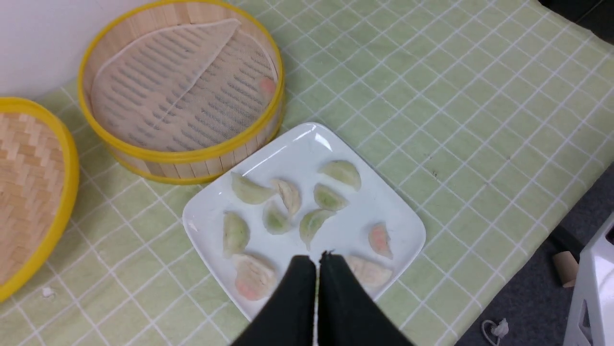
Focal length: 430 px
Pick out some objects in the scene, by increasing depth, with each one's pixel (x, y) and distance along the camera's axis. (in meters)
pink dumpling: [255, 279], 0.487 m
green dumpling: [236, 237], 0.503 m
woven bamboo steamer lid: [39, 165], 0.505 m
green dumpling: [312, 221], 0.517 m
round bamboo steamer basket: [206, 164], 0.522 m
green dumpling: [274, 220], 0.524 m
pink dumpling: [379, 238], 0.532 m
green dumpling: [250, 192], 0.536 m
green dumpling: [324, 196], 0.545 m
green dumpling: [344, 171], 0.562 m
white rectangular tray: [296, 156], 0.579 m
woven bamboo steamer lid: [177, 92], 0.589 m
brown cardboard roll: [567, 267], 1.233 m

